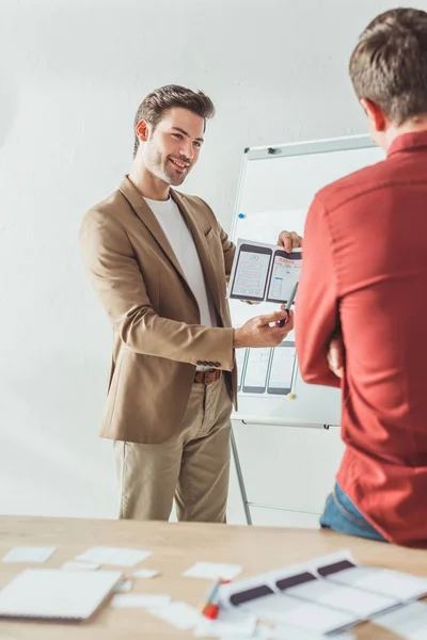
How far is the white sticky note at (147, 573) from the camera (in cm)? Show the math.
Opposite edges: (132, 573), (159, 573)
True size ≈ 4.3 cm
Size in the image = 159 - 132 = 27 px
Focal length ≈ 740 px
Distance from the camera = focal length · true size / size in the image = 740 · 4.3 / 27 = 117.9 cm
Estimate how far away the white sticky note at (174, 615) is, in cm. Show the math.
Opposite edges: (149, 607), (192, 630)
True size ≈ 6.6 cm
Size in the image = √((192 - 149)² + (630 - 607)²) = 49 px
Distance from the camera = focal length · true size / size in the image = 740 · 6.6 / 49 = 99.7 cm
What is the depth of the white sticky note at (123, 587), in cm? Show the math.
Opposite edges: (116, 586), (132, 586)
True size ≈ 2.5 cm
Size in the image = 132 - 116 = 16 px
Distance from the camera = focal length · true size / size in the image = 740 · 2.5 / 16 = 115.6 cm
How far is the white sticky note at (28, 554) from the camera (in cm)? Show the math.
Opposite edges: (5, 554), (51, 555)
True size ≈ 8.0 cm
Size in the image = √((51 - 5)² + (555 - 554)²) = 46 px
Distance from the camera = focal length · true size / size in the image = 740 · 8.0 / 46 = 128.7 cm
